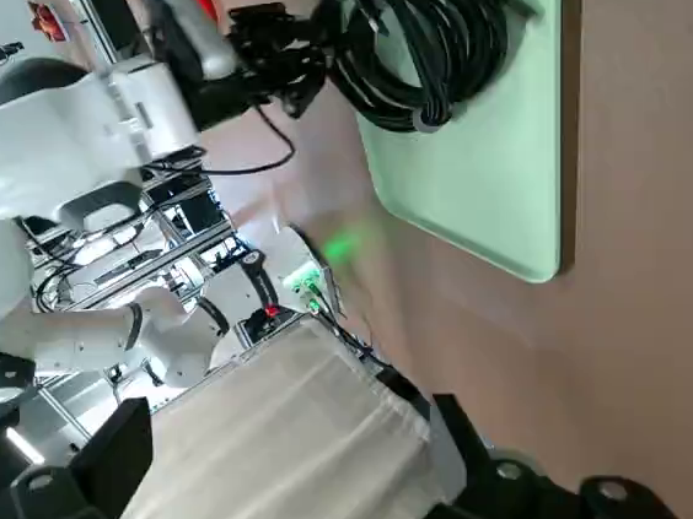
Prompt: Distance the end effector must still advance to draw even with the green tray at [476, 183] in centimeters? Number only.
Response: 33.0

Prompt: Could you tell me how far to the left or right the green tray at [476, 183] is from the fingers in centimeters?
Response: right: 16.2

Prompt: The green tray at [476, 183]: how far above or below the gripper axis, as the wrist camera sees it in centimeters?
Response: up: 6.5

